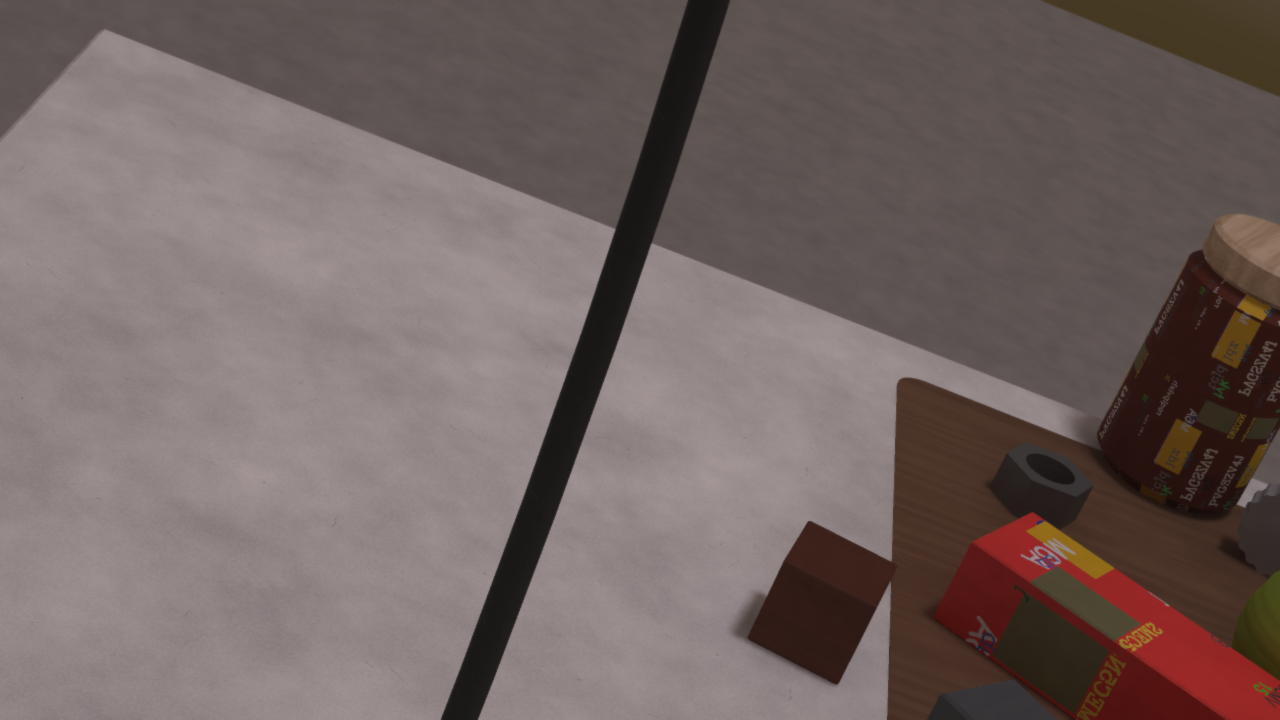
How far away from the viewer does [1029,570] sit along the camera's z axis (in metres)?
0.875

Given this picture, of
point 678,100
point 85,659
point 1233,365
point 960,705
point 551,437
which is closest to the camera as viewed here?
point 678,100

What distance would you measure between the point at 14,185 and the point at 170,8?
276.1 centimetres

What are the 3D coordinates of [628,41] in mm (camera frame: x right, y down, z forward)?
(-19, -523, 4204)

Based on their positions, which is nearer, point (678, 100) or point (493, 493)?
point (678, 100)

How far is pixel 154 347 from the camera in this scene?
85.9 centimetres

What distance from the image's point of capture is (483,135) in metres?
3.634

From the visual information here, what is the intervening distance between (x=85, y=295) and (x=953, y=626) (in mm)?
320

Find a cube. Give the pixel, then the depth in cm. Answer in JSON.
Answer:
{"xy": [822, 602], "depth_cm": 82.4}

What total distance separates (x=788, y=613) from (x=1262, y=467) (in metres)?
2.929

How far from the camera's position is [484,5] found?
409.9 cm

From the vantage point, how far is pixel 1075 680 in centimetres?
86.6

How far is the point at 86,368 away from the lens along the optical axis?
0.831m

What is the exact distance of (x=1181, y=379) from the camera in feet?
3.364

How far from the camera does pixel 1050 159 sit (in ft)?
14.714

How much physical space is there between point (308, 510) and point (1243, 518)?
407mm

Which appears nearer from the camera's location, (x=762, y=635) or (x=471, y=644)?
(x=471, y=644)

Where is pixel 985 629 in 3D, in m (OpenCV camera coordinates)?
(0.119, 0.093, 0.882)
